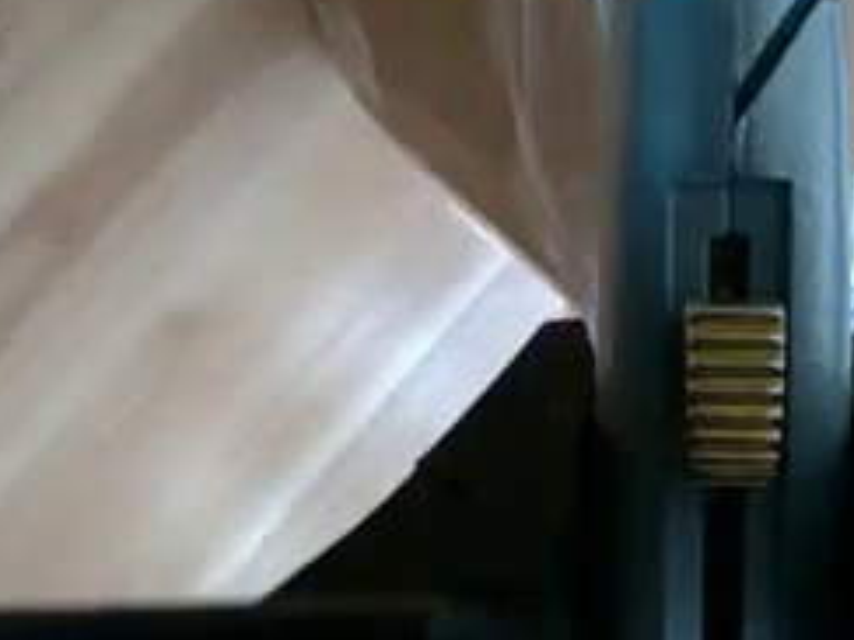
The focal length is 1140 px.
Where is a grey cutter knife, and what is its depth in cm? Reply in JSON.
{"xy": [712, 82], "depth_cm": 7.9}
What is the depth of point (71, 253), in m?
0.21
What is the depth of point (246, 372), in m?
0.27
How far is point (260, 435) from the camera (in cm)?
28.1
